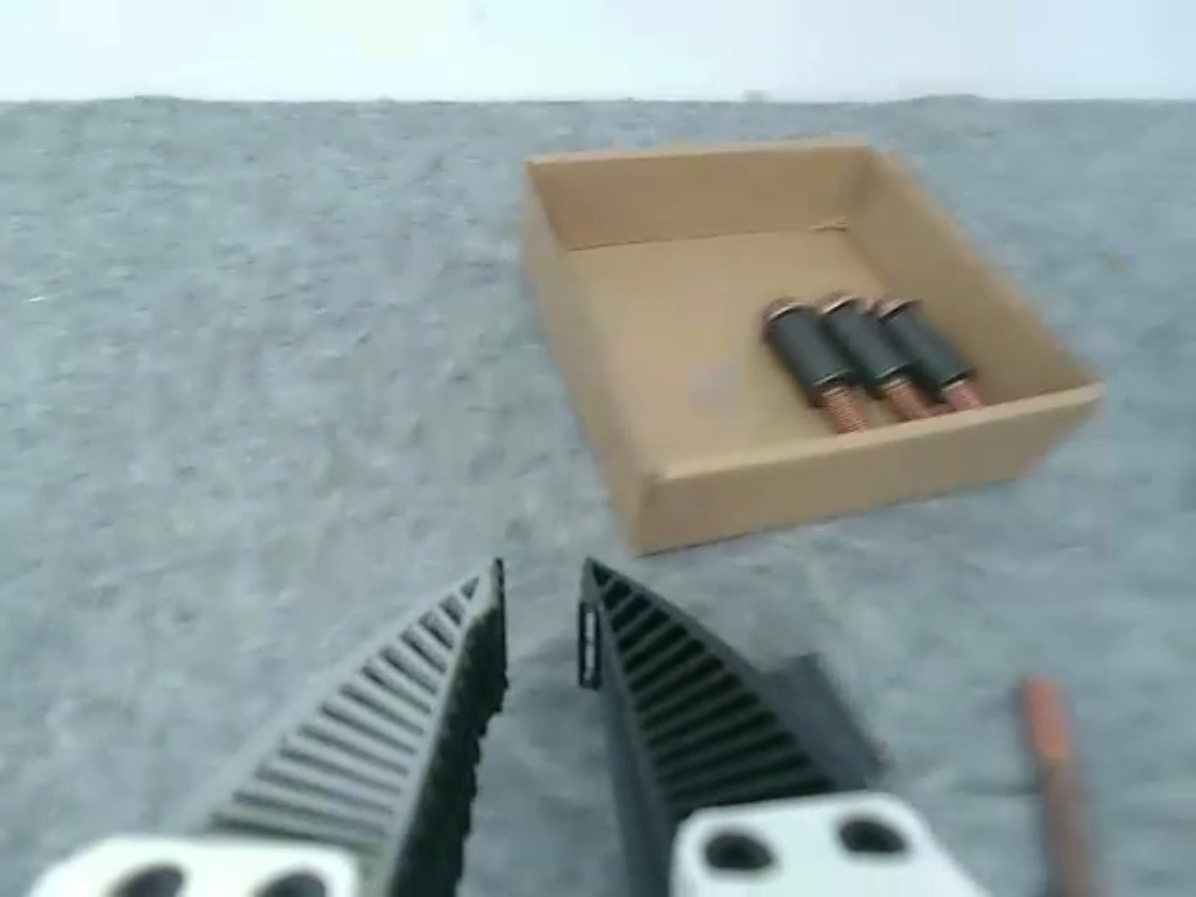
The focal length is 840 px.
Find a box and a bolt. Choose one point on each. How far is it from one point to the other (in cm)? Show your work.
Box: at (684, 357), depth ≈ 27.2 cm
Bolt: at (1051, 748), depth ≈ 19.7 cm
Gap in the image plane ≈ 12.6 cm
Depth gap = 27.2 - 19.7 = 7.5 cm
Distance = √(gap in the image plane² + depth gap²) = √(12.6² + 7.5²) = 14.7 cm
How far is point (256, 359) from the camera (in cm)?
25.4
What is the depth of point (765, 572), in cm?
22.1
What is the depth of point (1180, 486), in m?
0.247
